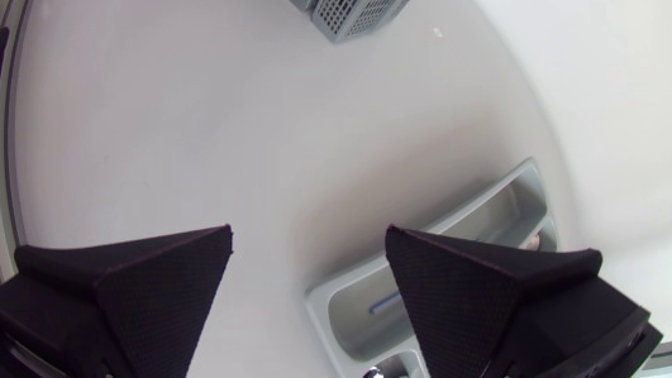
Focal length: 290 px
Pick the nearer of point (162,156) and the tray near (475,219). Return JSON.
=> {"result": "point (162,156)"}
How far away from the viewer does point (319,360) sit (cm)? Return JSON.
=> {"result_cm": 23.2}
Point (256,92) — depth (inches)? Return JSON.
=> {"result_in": 10.4}
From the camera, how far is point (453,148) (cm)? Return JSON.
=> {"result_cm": 35.6}
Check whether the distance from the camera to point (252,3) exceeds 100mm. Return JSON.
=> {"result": true}
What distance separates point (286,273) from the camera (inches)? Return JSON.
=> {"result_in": 9.4}
